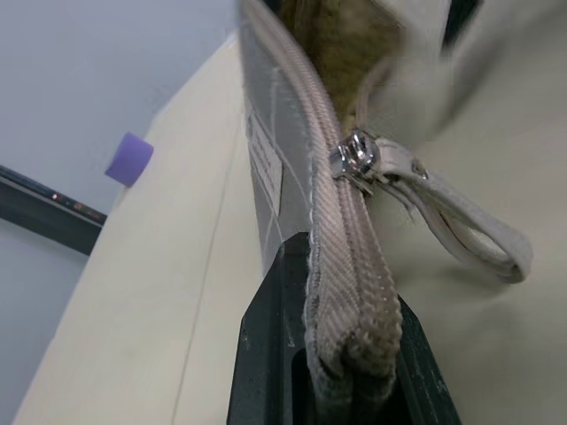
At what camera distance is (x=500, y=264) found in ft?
0.331

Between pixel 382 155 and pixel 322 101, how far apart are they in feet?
0.073

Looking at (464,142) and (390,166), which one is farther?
(464,142)

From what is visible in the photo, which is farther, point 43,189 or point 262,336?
point 43,189

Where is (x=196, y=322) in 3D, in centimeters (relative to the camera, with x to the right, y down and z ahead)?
(-6.1, 7.7, 24.6)

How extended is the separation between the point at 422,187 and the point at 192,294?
230 mm

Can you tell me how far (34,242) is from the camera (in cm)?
79.9

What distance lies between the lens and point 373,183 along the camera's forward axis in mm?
70

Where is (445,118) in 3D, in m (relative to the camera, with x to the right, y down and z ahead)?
(0.073, -0.044, 0.158)

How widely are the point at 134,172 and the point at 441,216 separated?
0.620 meters

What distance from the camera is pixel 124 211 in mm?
590

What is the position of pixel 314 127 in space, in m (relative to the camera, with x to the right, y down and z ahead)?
(0.007, -0.019, 0.079)

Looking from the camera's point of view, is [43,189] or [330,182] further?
[43,189]

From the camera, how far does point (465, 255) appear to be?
103 mm

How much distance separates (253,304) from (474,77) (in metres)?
0.156

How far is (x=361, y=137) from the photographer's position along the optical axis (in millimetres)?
72

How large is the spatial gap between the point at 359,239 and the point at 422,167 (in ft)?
0.073

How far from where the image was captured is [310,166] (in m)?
0.078

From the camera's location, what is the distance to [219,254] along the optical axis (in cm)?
26.9

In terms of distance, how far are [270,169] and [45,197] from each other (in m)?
0.838

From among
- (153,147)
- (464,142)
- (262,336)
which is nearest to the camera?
(262,336)

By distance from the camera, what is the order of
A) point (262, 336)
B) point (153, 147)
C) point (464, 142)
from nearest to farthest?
1. point (262, 336)
2. point (464, 142)
3. point (153, 147)

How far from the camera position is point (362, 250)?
60 millimetres
